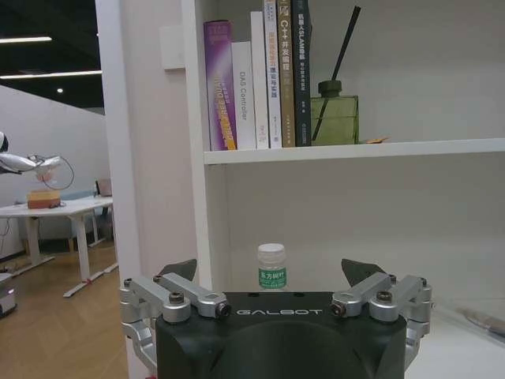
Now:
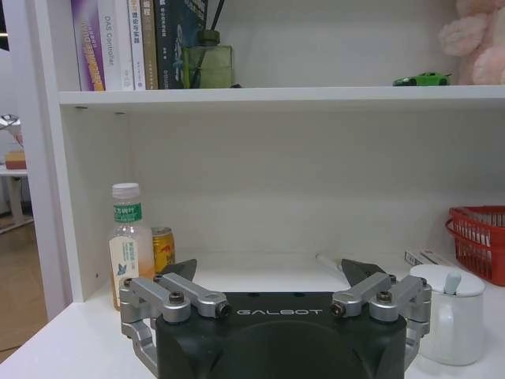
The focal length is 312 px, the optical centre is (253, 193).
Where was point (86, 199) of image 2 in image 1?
[215, 261]
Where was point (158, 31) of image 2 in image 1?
[296, 85]
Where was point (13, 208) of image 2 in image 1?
[30, 247]
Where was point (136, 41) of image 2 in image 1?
[274, 95]
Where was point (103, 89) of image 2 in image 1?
[236, 145]
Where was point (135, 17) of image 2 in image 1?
[273, 72]
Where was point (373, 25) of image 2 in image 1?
[477, 67]
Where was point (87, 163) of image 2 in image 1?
[214, 221]
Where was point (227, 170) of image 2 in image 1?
[329, 217]
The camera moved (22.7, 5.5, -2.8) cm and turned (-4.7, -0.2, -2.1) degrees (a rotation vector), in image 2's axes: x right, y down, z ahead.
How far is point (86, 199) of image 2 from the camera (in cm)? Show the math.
Same point in image 1: (215, 261)
Lens distortion: small
With the camera's turn undone = (215, 261) rotated by (4.7, 0.2, 2.1) degrees = (215, 233)
Disparity in x = 215 − 86 = 129 px
Pixels from centre = 215 − 253 = -38 px
Depth = (focal length × move right − pixels from centre × move ahead) ÷ disparity = (312 × 22.7 − (-38) × (-2.8)) ÷ 129 = (7082.4 − 106.4) ÷ 129 = 6976 ÷ 129 = 54.1 cm
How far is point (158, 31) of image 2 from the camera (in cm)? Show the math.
Same point in image 1: (296, 85)
Lens distortion: small
With the camera's turn undone = (296, 85) rotated by (4.7, 0.2, 2.1) degrees = (303, 57)
Disparity in x = 303 − 158 = 145 px
Pixels from centre = 303 − 253 = 50 px
Depth = (focal length × move right − pixels from centre × move ahead) ÷ disparity = (312 × 22.7 − 50 × (-2.8)) ÷ 145 = (7082.4 − (-140)) ÷ 145 = 7222.4 ÷ 145 = 49.8 cm
